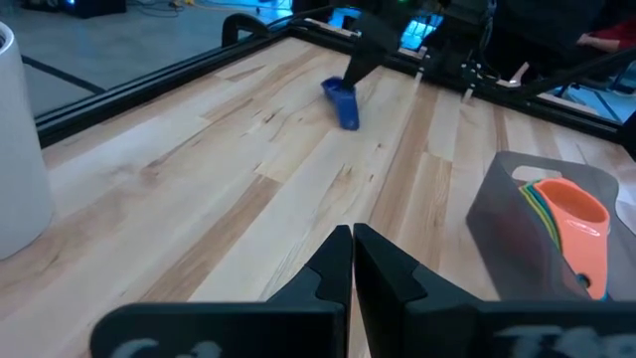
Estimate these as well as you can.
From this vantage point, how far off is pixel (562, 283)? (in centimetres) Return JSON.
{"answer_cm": 21.4}
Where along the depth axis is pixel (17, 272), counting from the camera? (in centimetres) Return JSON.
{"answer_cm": 22.6}
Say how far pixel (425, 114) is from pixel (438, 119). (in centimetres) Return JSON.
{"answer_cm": 2.3}
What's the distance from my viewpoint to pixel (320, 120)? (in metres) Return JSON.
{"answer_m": 0.472}
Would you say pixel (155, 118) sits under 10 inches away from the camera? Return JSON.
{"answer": false}
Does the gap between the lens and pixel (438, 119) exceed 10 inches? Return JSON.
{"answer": true}
